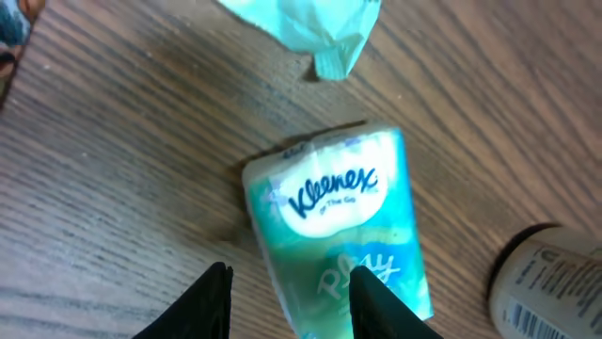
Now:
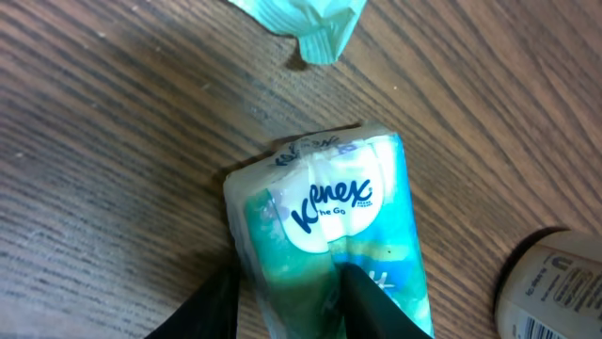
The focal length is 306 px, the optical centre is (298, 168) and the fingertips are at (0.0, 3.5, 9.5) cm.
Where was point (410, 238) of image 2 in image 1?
[410, 224]
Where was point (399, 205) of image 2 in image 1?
[401, 192]
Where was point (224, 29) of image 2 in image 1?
[250, 48]
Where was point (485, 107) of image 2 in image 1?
[483, 114]
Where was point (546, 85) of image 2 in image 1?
[542, 93]
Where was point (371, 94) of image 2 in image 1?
[377, 103]
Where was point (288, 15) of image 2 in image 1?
[305, 37]
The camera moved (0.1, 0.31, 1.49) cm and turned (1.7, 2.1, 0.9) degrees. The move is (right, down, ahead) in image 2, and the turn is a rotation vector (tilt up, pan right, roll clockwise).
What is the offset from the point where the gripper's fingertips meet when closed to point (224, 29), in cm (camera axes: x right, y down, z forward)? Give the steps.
Match in image 1: (250, 48)
Lens distortion: small
Corrected for the turn = (250, 48) rotated by (-1.7, -2.1, -0.9) degrees = (237, 58)
Disparity in y = 58 - 29 = 29 px
Pixels from centre = 58 - 168 = -110 px
Depth = (focal length * move down - pixels from centre * move ahead) / disparity = (306 * 0.31 - (-110) * 1.49) / 29 = (94.86 - (-163.9)) / 29 = 258.76 / 29 = 8.9 cm
Right of the camera = (x - centre x) * depth / focal length = (224 - 298) * 8.9 / 306 = -2.2 cm
Down from the camera = (y - centre y) * depth / focal length = (29 - 168) * 8.9 / 306 = -4.0 cm
From the fingertips = (right, down, depth) - fingertips = (-2.2, -4.0, 8.9) - (0.0, 3.5, 9.5) = (-2.2, -7.5, -0.6) cm
Would the fingertips close on that exact spot? no
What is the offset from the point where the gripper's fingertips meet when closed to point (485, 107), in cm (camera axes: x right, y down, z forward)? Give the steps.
Match in image 1: (483, 114)
Lens distortion: small
Corrected for the turn = (483, 114) rotated by (-1.7, -2.1, -0.9) degrees = (466, 122)
Disparity in x = 466 - 485 = -19 px
Pixels from centre = 466 - 298 = 168 px
Depth = (focal length * move right - pixels from centre * move ahead) / disparity = (306 * 0.1 - 168 * 1.49) / (-19) = (30.6 - 250.32) / (-19) = -219.72 / (-19) = 11.6 cm
Right of the camera = (x - centre x) * depth / focal length = (485 - 298) * 11.6 / 306 = 7.1 cm
Down from the camera = (y - centre y) * depth / focal length = (107 - 168) * 11.6 / 306 = -2.3 cm
From the fingertips = (right, down, depth) - fingertips = (7.1, -2.3, 11.6) - (0.0, 3.5, 9.5) = (7.1, -5.8, 2.1) cm
Would the fingertips close on that exact spot? no
